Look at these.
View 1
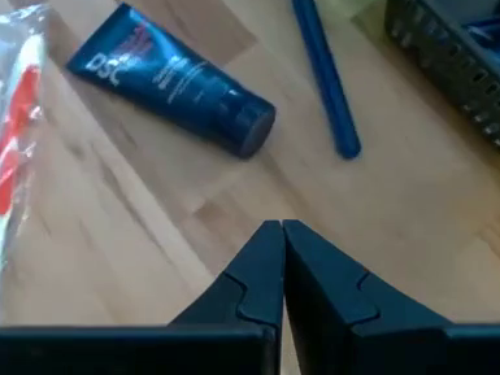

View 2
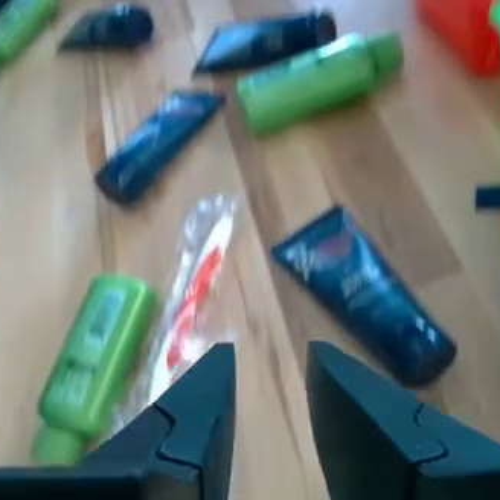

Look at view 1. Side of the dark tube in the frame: left.
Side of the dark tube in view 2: right.
